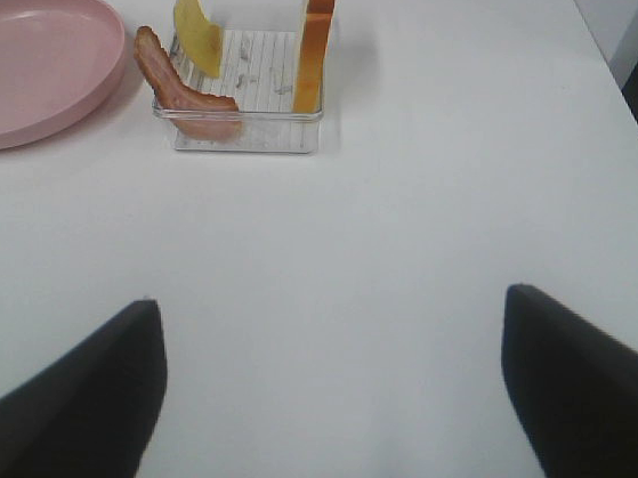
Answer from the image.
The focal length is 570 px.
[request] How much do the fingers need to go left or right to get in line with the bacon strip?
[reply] Left by 11.2 centimeters
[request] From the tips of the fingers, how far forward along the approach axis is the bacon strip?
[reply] 34.7 centimeters
